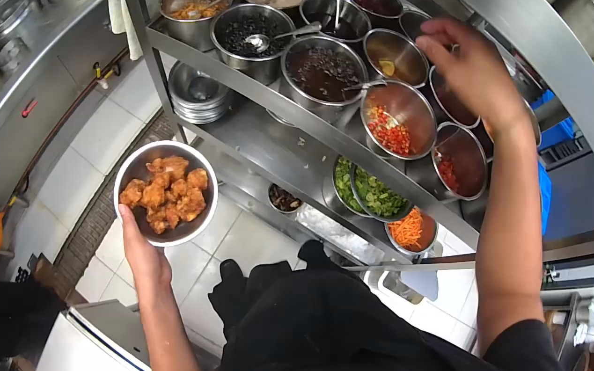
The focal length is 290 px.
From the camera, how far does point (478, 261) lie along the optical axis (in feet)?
1.057

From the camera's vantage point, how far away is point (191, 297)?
52.29 inches

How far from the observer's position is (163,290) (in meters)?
0.385

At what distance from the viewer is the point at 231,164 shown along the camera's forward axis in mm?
1090

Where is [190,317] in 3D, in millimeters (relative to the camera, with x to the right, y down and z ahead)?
(-537, 682, 1299)

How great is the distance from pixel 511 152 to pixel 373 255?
2.692 feet

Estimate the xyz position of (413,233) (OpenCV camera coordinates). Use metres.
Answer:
(0.319, 0.130, 0.735)

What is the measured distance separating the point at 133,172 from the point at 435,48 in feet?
1.573

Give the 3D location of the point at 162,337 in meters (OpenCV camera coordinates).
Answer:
(-0.199, 0.232, 0.356)

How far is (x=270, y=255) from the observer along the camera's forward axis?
4.579 feet

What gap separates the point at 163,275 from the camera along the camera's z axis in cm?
39.9

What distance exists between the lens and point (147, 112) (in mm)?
1539

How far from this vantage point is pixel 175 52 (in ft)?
1.351

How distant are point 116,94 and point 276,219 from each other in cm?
129.9

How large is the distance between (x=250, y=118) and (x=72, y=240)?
136.9 cm

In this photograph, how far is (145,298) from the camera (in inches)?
14.33
